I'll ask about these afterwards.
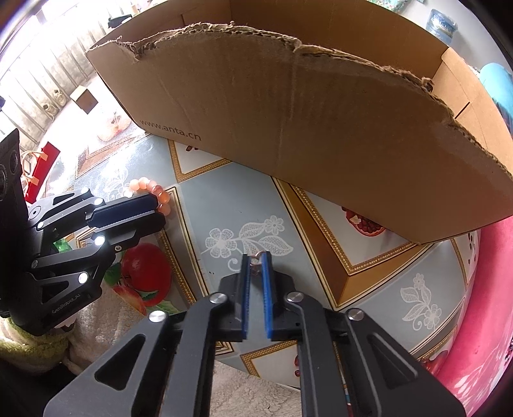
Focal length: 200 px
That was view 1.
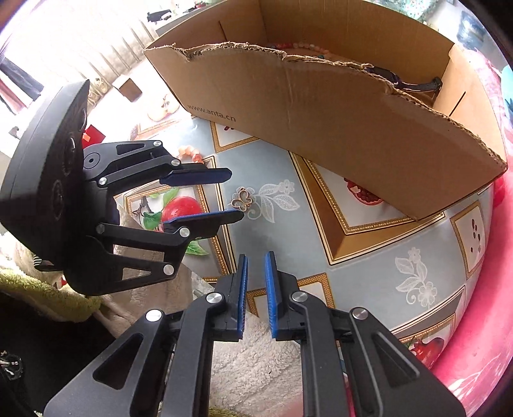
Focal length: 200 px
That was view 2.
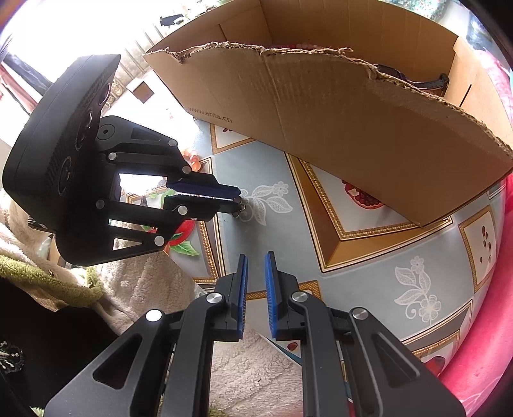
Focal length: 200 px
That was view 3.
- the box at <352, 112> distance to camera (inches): 3
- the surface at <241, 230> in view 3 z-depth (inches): 6
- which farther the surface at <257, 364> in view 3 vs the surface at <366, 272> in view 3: surface at <257, 364> in view 3
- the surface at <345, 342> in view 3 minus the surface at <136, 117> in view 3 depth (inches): -9
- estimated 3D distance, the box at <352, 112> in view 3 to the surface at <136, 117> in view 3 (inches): 14
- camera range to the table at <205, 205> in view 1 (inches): 6
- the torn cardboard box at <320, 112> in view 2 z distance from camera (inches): 4
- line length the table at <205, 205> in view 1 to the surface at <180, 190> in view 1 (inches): 1
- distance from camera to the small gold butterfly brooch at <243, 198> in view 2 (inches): 7
